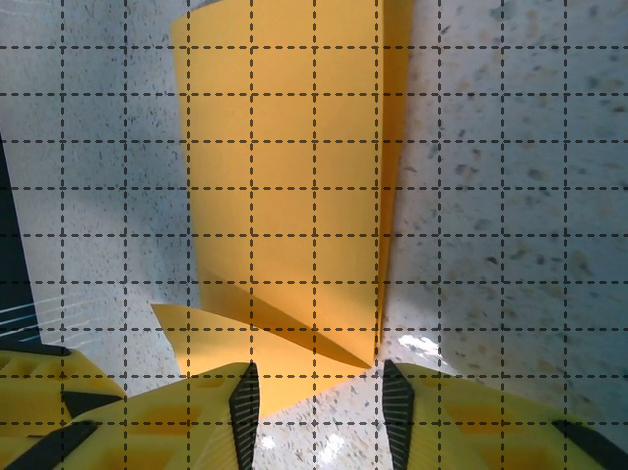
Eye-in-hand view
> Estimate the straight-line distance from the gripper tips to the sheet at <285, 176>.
around 6.3 centimeters
